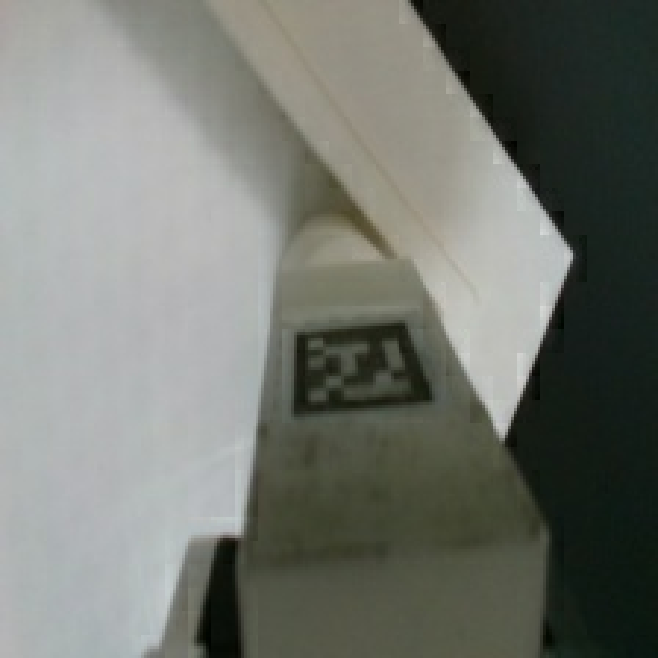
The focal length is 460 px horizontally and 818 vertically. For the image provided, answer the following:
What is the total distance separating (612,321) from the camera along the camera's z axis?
0.534ft

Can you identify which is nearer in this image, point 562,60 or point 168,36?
point 168,36

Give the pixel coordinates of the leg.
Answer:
[368, 412]

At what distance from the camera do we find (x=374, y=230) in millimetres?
120

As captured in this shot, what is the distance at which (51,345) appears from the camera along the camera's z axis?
0.424ft

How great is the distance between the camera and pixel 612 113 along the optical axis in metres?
0.15

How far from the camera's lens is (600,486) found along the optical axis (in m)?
0.17

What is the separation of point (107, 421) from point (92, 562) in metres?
0.03

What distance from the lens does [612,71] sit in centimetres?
15.1

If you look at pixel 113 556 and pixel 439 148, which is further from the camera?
pixel 113 556

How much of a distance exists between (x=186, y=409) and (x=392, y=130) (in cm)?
7.6

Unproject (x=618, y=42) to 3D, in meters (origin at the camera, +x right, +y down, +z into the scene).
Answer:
(0.092, -0.051, 0.150)

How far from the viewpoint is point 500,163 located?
0.391 feet

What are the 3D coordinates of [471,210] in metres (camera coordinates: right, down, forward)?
(0.035, -0.016, 0.119)

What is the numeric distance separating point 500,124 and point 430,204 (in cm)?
4.4

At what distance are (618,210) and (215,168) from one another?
132 millimetres

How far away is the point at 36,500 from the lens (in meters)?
0.13
